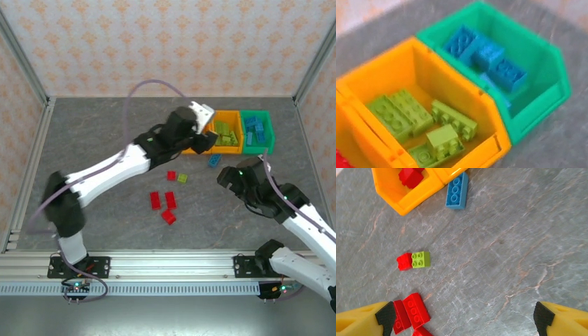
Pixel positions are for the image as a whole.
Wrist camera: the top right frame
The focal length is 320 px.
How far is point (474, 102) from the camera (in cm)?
36.9
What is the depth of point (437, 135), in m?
0.36
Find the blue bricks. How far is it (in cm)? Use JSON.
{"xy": [483, 59], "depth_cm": 44.2}
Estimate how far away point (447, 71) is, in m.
0.38
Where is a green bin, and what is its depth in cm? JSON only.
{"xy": [547, 85], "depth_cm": 43.6}
